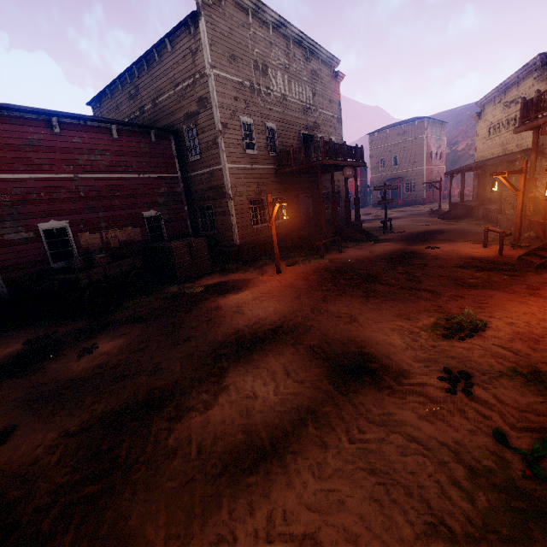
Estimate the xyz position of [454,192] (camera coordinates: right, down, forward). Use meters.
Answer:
(32.49, -14.52, 49.16)

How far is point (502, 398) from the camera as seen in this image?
3.83m

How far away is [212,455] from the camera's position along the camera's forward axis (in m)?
3.53

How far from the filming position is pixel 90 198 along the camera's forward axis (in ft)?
37.0

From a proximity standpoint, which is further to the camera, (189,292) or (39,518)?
(189,292)

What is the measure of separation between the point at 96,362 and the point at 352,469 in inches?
233

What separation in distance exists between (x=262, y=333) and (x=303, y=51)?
19495 mm

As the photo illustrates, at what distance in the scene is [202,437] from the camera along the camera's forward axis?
3.83m

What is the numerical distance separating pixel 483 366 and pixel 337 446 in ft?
9.66

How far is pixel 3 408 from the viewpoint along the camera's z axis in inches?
199

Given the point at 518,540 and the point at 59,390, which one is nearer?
the point at 518,540

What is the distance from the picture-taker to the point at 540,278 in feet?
25.7

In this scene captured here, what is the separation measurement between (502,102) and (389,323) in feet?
75.2

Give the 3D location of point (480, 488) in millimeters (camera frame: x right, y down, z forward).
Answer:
(2090, 2167, 2758)

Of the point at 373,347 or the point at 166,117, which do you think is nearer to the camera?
the point at 373,347

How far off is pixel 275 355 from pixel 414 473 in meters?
3.08

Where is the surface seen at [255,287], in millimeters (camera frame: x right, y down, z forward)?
(-703, 540, 10469)

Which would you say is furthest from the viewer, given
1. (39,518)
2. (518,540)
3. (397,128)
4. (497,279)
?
(397,128)

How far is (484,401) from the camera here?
151 inches

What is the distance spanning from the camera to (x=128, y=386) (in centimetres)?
523

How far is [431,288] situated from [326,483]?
6844mm

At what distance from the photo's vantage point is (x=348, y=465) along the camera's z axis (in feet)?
10.4

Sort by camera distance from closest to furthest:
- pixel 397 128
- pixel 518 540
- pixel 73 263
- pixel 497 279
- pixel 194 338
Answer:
1. pixel 518 540
2. pixel 194 338
3. pixel 497 279
4. pixel 73 263
5. pixel 397 128
